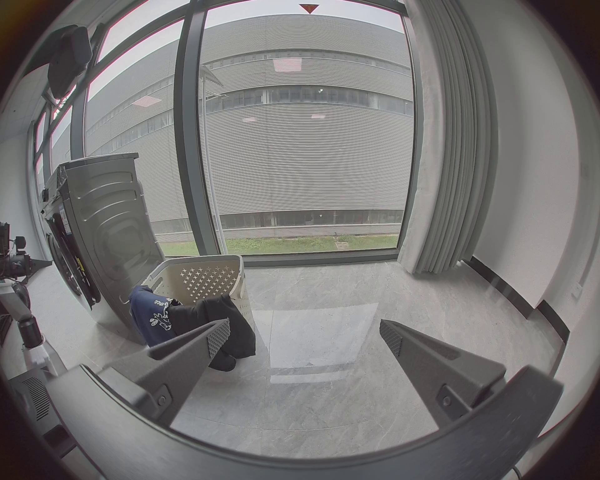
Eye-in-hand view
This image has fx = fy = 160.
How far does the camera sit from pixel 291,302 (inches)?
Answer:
32.8 inches.
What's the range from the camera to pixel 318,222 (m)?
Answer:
1.119 meters.
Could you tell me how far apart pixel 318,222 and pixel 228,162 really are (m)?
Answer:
0.717 meters.
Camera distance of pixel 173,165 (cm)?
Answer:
85.0 centimeters.
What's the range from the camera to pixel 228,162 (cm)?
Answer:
90.9 centimeters.
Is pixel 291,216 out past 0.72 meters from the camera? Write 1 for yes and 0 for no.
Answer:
1
